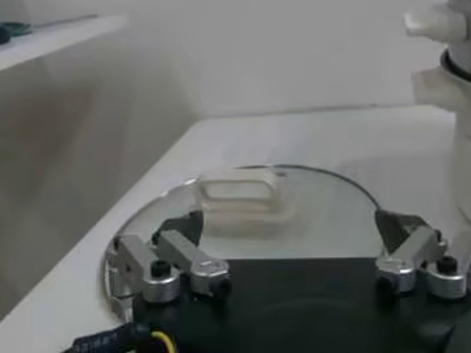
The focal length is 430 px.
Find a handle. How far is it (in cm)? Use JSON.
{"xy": [434, 22], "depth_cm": 35.6}
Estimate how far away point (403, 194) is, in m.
0.476
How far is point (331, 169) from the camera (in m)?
0.552
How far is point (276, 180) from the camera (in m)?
0.416
